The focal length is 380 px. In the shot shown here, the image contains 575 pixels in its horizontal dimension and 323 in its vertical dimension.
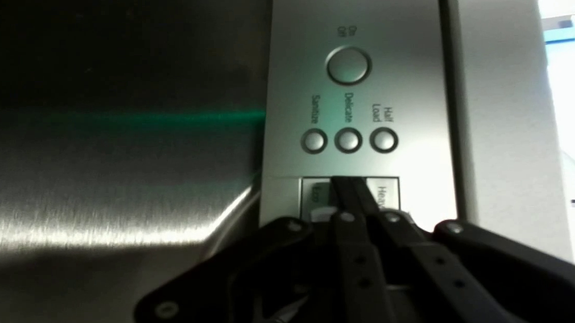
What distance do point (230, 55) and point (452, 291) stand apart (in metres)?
0.179

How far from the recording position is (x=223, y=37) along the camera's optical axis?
22.6cm

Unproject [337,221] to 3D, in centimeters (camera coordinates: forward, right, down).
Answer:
(12.5, 1.6, 2.0)

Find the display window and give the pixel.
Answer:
(314,193)

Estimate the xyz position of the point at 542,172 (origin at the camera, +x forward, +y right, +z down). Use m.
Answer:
(0.177, 0.117, 0.005)

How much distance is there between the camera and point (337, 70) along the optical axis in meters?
0.198

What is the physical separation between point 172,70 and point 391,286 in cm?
18.2

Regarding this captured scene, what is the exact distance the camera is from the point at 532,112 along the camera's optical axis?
0.606 ft

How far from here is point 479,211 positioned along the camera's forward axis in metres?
0.179

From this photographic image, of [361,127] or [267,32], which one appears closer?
[361,127]

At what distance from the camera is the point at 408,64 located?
0.195 metres

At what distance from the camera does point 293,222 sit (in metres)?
0.120

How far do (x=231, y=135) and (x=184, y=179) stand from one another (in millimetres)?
35

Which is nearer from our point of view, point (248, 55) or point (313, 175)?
point (313, 175)

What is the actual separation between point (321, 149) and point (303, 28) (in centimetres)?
7.2

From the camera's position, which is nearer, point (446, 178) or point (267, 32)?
point (446, 178)

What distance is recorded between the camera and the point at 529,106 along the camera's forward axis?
185mm

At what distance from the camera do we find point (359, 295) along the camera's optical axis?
0.083 meters
